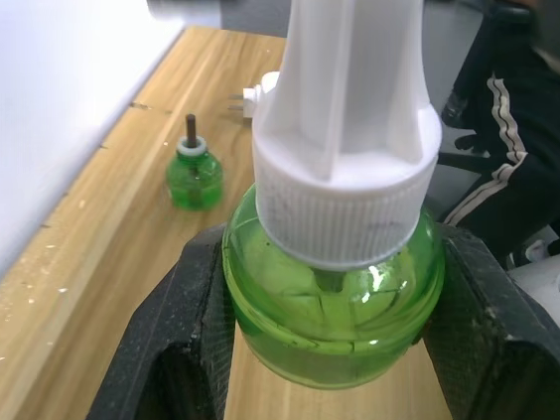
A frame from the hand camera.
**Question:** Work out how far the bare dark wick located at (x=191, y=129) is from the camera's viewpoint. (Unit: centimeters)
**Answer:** About 27.7cm from the camera.

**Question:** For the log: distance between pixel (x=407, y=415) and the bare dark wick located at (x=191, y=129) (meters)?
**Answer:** Roughly 0.227m in a straight line.

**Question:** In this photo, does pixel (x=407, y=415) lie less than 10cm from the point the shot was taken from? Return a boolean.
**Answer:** false

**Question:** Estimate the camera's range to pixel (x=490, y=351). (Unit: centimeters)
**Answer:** Looks like 6.0cm.

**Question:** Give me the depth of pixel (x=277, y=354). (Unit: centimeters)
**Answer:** It's 7.2cm away.

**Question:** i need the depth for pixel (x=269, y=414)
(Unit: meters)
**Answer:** The camera is 0.218m from pixel (x=269, y=414).

